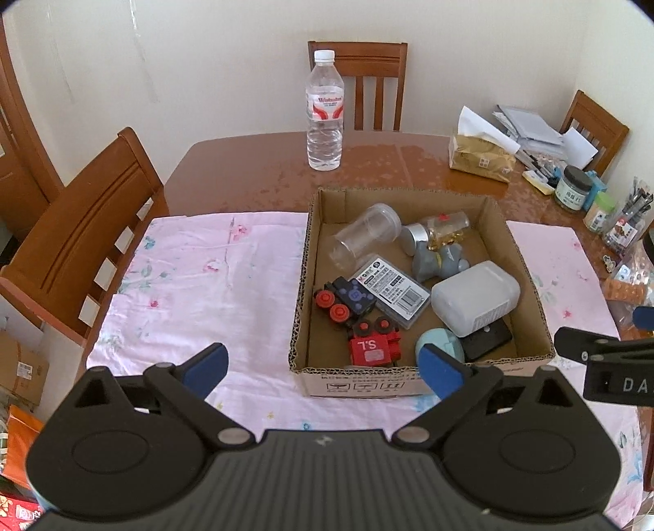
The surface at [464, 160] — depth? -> It's 50.9 cm away.
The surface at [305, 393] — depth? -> It's 28.1 cm away.
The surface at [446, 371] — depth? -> It's 10.7 cm away.
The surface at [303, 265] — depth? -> It's 30.4 cm away.
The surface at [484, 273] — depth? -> It's 29.8 cm away.
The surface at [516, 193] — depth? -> It's 49.5 cm away.
